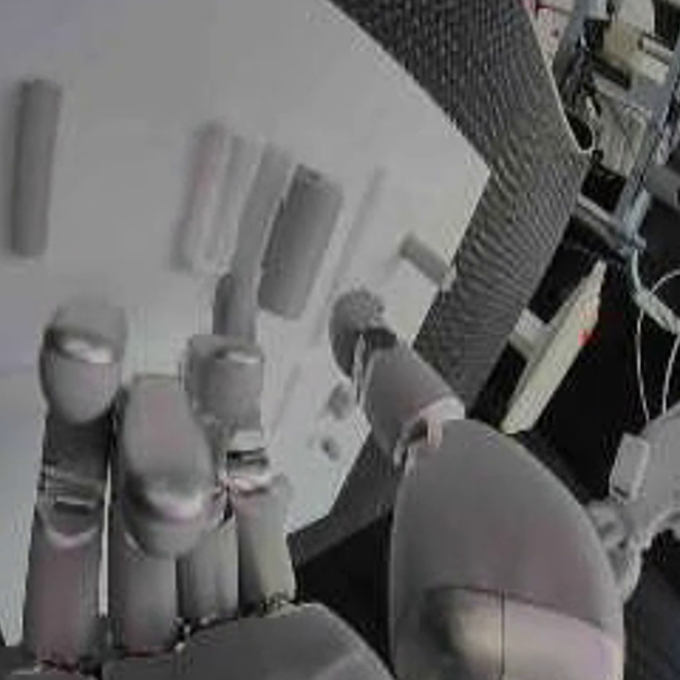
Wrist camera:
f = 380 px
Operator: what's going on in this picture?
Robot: a robot hand with jointed fingers is held over a pale surface with several rod-like and blocky objects on it, with cables and equipment off to the side.
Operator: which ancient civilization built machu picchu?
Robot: the inca
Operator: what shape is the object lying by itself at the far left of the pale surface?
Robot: a long, thin rod
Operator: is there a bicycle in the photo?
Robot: no, there's no bicycle in view.
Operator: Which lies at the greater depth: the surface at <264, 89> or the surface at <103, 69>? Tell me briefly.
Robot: The surface at <264, 89>, I'd say.
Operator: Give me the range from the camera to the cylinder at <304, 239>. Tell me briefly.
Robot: 18 cm or so.
